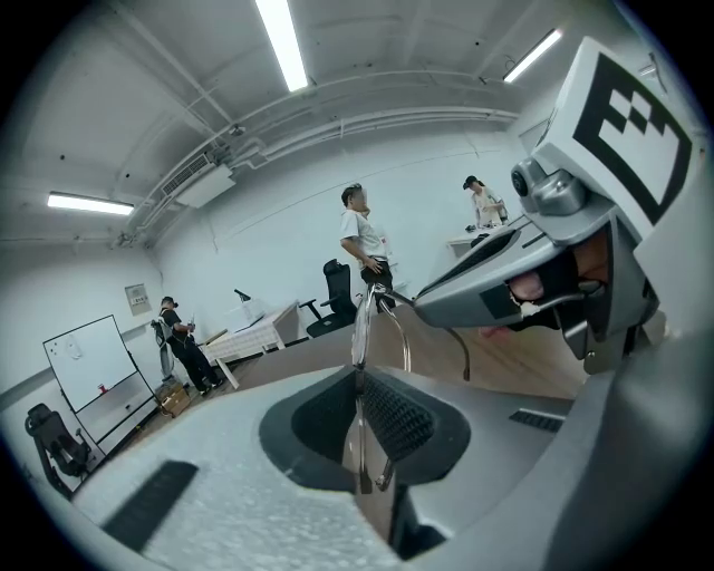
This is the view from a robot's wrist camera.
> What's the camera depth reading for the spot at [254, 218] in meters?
2.37 meters
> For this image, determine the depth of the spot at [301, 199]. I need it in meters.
2.37 meters
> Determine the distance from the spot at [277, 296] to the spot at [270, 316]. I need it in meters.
0.63 meters
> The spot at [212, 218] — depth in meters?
2.32 meters
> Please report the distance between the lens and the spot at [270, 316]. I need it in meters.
1.96 meters
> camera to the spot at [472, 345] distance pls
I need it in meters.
0.35 meters
